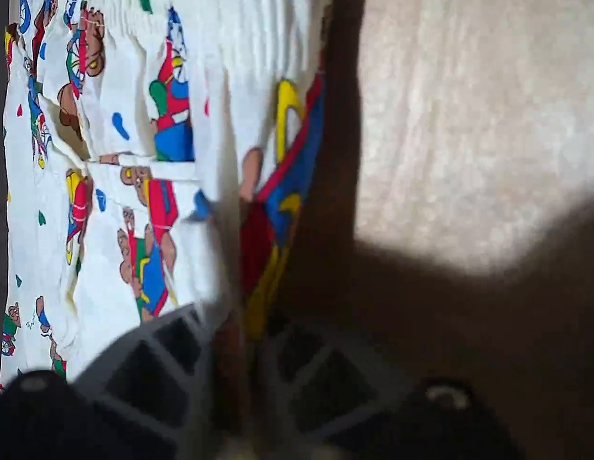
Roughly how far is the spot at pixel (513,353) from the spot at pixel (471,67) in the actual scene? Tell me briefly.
Estimated: 4.6 cm.
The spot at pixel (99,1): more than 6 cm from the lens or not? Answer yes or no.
Yes.
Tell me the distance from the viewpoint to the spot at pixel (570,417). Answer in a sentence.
I'd say 7.0 cm.
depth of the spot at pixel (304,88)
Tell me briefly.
About 8.5 cm from the camera.
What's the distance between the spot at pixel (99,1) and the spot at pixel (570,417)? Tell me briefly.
roughly 16.3 cm
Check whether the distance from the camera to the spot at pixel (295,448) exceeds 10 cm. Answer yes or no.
No.
